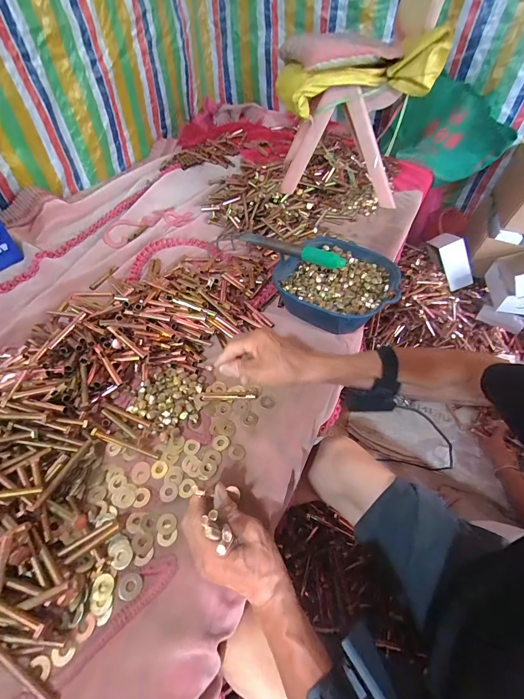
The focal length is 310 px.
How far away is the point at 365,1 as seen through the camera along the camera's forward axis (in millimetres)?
1005

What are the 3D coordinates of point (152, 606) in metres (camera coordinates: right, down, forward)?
(-0.120, 0.280, 0.342)

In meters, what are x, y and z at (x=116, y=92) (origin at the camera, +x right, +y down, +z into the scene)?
(-0.444, -0.787, 0.962)

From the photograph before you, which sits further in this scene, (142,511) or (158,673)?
(142,511)

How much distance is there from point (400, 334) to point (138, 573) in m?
0.95

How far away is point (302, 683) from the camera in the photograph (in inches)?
11.11

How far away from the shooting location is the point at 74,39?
0.81 meters

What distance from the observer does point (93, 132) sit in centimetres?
95.9

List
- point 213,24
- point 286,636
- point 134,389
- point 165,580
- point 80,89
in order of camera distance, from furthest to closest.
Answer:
point 213,24, point 80,89, point 134,389, point 165,580, point 286,636

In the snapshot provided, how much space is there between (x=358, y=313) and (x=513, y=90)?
114.4 cm

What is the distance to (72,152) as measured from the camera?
94.7 cm

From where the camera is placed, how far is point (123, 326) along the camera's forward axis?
1.808 feet

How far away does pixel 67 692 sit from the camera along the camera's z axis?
304 mm

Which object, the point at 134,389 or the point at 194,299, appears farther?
the point at 194,299

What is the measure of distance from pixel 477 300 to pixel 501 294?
0.12m

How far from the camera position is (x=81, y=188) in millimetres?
1012

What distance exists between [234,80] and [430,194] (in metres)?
0.90

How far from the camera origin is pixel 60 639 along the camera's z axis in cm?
32.4

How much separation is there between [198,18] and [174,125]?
1.184 feet

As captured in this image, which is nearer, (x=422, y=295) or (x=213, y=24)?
(x=422, y=295)

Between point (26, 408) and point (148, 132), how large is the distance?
1114 millimetres

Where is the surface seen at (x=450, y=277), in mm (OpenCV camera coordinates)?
(661, -251, 1103)

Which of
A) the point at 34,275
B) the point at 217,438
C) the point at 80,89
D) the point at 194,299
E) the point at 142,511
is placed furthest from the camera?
the point at 80,89
